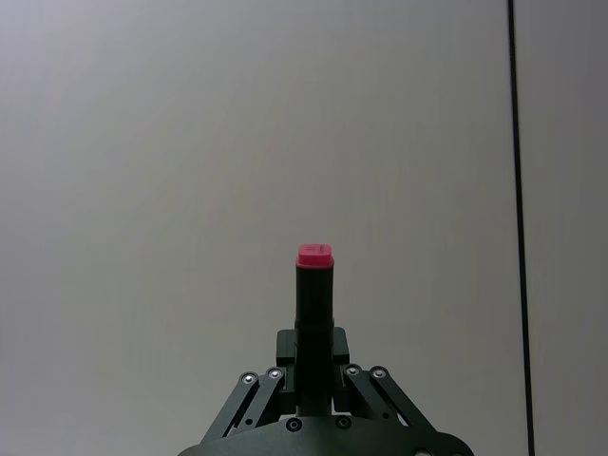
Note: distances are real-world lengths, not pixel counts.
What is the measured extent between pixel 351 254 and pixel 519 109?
16.0 centimetres

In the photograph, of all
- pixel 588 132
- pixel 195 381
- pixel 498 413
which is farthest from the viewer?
pixel 195 381

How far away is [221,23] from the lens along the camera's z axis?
331 mm

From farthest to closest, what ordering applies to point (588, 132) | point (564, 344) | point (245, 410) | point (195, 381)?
1. point (195, 381)
2. point (564, 344)
3. point (588, 132)
4. point (245, 410)

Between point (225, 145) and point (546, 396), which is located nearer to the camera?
point (546, 396)

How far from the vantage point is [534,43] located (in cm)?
24.3

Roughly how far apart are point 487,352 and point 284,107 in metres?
0.257

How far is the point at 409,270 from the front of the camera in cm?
30.0

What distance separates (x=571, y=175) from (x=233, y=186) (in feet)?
0.869

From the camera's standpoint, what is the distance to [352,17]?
0.288 meters

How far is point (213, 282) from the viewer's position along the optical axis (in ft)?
1.233

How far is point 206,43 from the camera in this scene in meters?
0.340

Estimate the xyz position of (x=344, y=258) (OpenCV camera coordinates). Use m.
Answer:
(0.036, 0.026, 0.319)

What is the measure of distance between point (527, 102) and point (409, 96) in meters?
0.078

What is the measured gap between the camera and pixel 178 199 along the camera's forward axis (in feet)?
1.235

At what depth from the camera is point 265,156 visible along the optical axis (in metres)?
0.332

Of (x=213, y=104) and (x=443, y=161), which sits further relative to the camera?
(x=213, y=104)

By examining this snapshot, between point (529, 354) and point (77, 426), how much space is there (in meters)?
0.544

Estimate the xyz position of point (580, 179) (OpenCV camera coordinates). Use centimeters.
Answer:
(18.6, -3.3, 24.6)

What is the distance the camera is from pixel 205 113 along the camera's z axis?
35.0 centimetres

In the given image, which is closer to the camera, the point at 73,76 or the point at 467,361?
the point at 467,361

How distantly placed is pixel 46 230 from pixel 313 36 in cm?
39.7

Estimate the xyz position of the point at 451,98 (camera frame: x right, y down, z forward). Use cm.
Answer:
(10.8, -9.4, 26.8)
